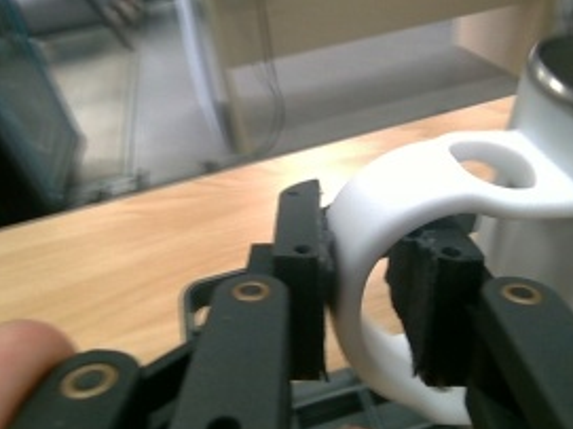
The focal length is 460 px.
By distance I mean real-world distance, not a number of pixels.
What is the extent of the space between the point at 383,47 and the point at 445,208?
2334mm

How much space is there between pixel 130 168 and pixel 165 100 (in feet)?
1.898

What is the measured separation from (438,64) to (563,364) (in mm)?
2150

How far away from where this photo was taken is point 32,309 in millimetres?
294

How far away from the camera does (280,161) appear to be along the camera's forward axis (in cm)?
38.2

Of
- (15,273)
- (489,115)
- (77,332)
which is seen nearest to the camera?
(77,332)

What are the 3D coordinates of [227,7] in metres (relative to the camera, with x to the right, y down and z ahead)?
(-0.172, -0.608, 1.356)

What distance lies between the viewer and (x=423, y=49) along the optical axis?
2.142 meters

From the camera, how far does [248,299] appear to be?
7.0 cm

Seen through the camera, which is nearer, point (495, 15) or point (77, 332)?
point (77, 332)

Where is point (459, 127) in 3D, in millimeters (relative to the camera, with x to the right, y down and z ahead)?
(145, -72, 375)

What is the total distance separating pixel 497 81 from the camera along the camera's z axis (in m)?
1.785

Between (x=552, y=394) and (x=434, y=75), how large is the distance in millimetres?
2046

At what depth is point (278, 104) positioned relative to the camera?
1.933 meters

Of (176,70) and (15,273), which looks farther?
(176,70)

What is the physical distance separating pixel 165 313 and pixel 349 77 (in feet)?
6.273

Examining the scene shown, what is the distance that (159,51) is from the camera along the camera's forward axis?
2.785m

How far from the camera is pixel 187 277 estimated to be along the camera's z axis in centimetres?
29.2

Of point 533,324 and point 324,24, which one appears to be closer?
point 533,324

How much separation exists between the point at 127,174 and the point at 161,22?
1.992 m

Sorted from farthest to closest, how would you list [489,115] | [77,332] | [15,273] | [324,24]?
[324,24]
[489,115]
[15,273]
[77,332]

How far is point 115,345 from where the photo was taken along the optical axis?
26.0 cm

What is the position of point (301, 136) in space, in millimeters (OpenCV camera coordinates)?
(57, -287, 1690)
